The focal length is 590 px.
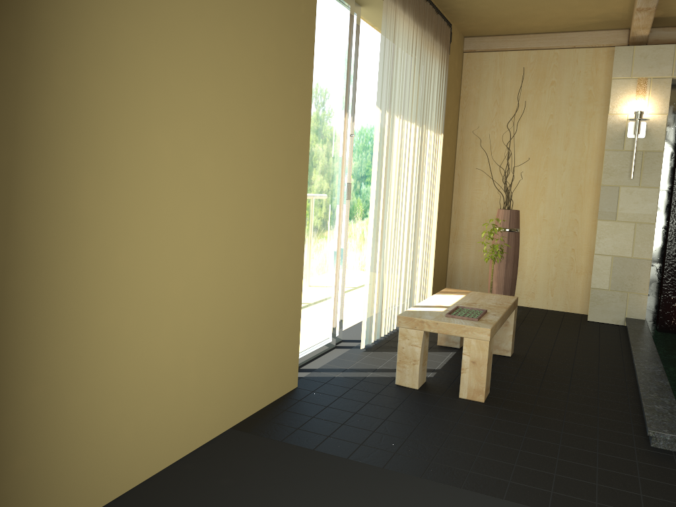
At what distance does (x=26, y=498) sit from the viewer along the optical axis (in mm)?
1670

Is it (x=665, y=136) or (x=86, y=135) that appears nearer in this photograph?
(x=86, y=135)

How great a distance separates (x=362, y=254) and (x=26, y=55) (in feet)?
22.9

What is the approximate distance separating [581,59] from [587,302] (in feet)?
7.52

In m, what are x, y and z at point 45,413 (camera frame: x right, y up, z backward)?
(-0.85, -0.49, -1.70)

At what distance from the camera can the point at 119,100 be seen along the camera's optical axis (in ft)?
6.06

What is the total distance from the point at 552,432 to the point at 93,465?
2.01m

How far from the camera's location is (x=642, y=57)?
4.99 m

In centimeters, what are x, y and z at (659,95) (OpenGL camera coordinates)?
(272, 126, -496)

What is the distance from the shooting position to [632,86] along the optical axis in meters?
5.04

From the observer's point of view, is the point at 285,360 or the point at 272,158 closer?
the point at 272,158

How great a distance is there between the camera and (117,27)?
1.82 metres

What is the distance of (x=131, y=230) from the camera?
195 cm

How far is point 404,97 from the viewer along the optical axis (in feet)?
14.0

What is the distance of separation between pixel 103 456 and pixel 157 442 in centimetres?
26

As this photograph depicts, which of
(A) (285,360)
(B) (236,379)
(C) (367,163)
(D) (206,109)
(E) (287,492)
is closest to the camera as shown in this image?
(E) (287,492)

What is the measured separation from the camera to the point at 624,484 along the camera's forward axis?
2294mm

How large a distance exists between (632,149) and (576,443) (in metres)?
3.31

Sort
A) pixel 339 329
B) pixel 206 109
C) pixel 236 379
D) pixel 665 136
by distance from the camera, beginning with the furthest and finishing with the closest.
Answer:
pixel 665 136 → pixel 339 329 → pixel 236 379 → pixel 206 109

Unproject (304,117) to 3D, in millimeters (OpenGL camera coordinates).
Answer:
(-170, 645, -2979)

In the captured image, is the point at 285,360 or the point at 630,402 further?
the point at 630,402

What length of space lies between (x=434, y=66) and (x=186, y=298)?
3457mm

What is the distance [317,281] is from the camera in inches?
145
